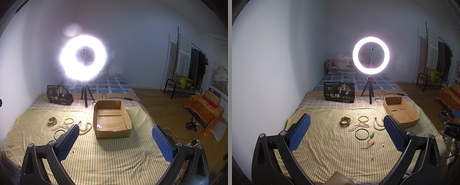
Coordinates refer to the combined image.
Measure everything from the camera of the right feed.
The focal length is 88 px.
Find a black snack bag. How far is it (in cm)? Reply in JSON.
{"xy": [339, 92], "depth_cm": 64.8}
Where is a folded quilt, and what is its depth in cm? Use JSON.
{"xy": [342, 64], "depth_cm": 130.9}
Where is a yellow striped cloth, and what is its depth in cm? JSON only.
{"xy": [324, 142], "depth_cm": 35.5}
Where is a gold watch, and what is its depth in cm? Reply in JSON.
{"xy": [345, 121], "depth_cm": 48.6}
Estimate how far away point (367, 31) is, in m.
1.48
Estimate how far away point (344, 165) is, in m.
0.25
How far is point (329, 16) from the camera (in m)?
1.31
